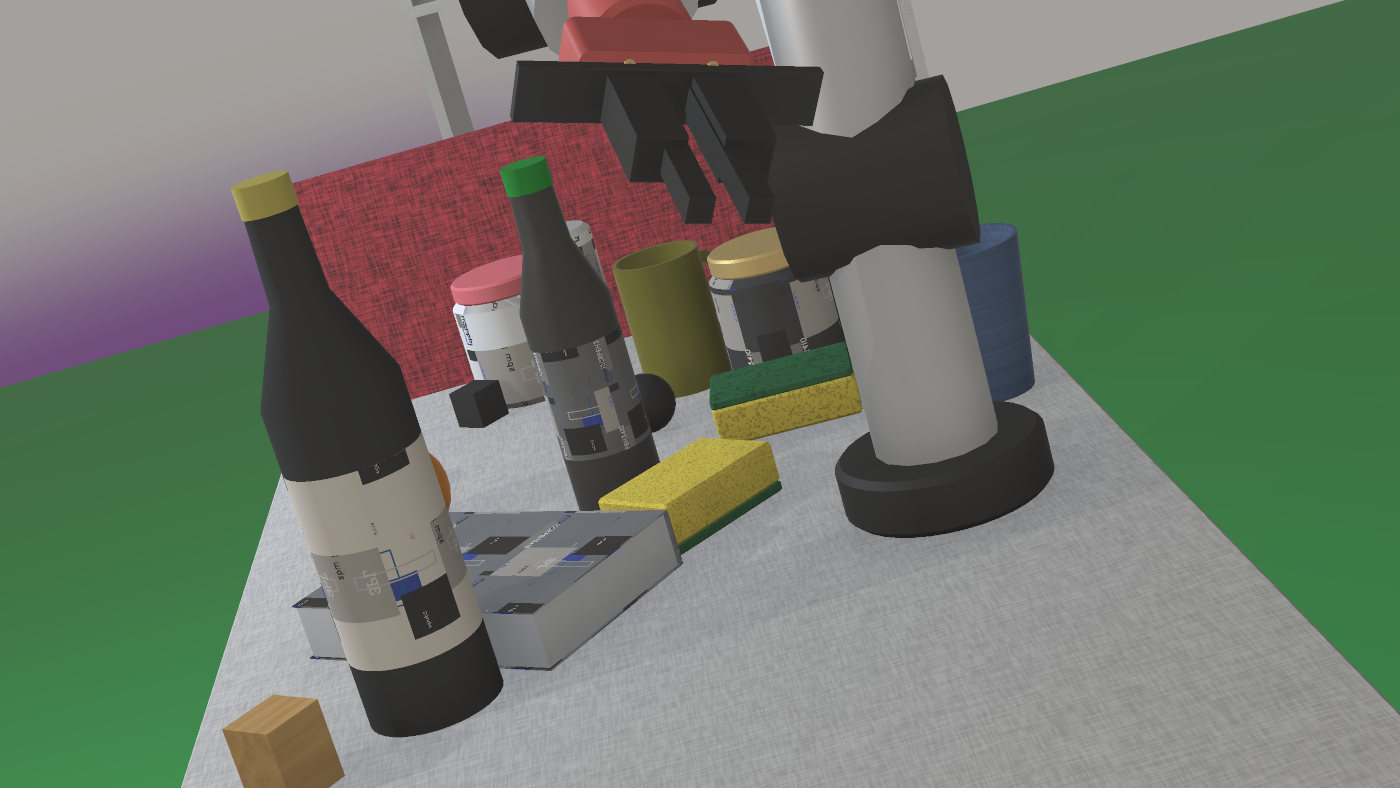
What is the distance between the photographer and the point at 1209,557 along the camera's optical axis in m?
1.07

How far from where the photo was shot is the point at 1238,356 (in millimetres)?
3558

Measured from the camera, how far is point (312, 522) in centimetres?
109.9

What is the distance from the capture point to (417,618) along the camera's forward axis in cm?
110.8

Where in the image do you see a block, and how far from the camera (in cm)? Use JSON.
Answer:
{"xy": [284, 745], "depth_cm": 107.2}

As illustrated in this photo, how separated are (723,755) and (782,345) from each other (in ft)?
1.83

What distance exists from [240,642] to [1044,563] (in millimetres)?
522

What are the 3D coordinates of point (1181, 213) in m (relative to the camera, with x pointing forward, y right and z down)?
(4.474, 1.016, -0.381)

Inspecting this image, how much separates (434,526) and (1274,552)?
1930 millimetres

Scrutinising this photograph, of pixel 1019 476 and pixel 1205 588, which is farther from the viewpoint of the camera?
pixel 1019 476

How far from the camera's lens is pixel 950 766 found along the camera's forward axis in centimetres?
93.9

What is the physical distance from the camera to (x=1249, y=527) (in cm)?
290.7

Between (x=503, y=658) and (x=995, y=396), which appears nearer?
(x=503, y=658)

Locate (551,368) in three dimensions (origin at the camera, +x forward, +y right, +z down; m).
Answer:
(1.345, -0.094, -0.016)

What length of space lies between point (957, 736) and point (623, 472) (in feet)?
1.46

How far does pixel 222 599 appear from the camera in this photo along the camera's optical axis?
3.79 metres

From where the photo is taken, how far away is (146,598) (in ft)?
12.83

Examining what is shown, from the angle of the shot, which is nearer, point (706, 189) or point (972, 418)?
point (706, 189)
